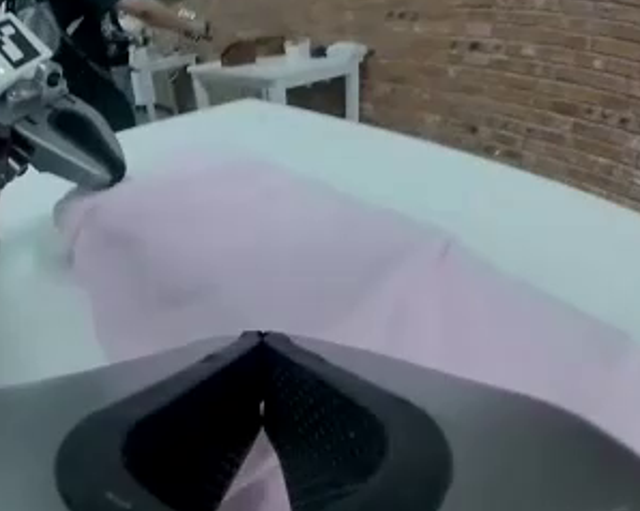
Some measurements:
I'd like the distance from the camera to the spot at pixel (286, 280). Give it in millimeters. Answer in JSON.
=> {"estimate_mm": 251}
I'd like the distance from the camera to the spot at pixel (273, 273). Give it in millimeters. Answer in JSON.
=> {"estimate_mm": 256}
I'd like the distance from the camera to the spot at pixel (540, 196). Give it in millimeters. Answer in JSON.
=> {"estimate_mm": 350}
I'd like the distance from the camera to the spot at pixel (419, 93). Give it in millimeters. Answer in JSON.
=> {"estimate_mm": 1357}
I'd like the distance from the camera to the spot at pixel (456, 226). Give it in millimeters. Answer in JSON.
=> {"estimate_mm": 310}
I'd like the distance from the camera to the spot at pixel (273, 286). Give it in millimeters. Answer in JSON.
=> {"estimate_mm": 246}
